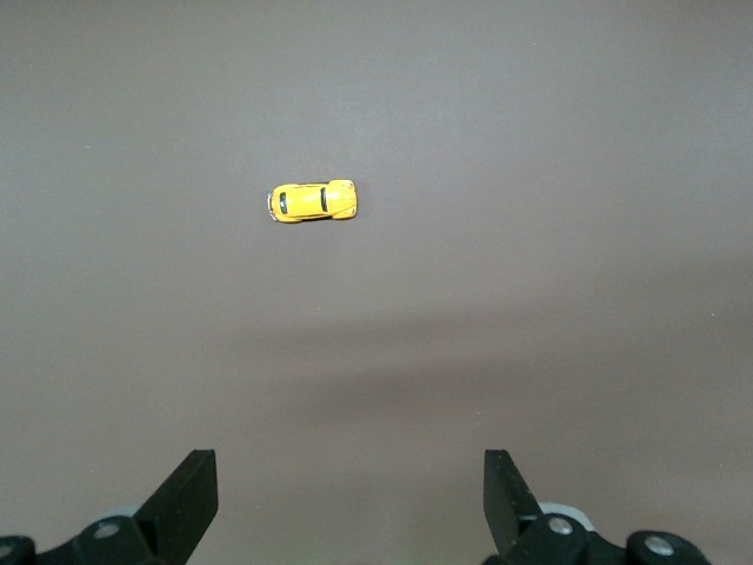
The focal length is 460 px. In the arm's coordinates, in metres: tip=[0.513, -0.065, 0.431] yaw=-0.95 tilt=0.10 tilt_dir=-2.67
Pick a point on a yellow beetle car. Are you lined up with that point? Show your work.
Yellow beetle car: pixel (314, 200)
Going straight down, the gripper lands at: (377, 272)
Offset right in the picture ~ -0.071 m
Offset up in the picture ~ 0.093 m
Picture right, in the arm's axes = (cos(yaw), sin(yaw)) = (cos(-0.95), sin(-0.95)) = (0.582, -0.813)
Picture up, in the arm's axes = (-sin(yaw), cos(yaw)) = (0.813, 0.582)
Move = offset right * picture right + offset up * picture up = -0.071 * (0.582, -0.813) + 0.093 * (0.813, 0.582) = (0.034, 0.112) m
Goal = tip + move = (0.513, -0.065) + (0.034, 0.112) = (0.547, 0.047) m
Distance to move = sqrt(0.034**2 + 0.112**2) = 0.117 m
Lined up (within 0.02 m)? 0.117 >= 0.02, so no
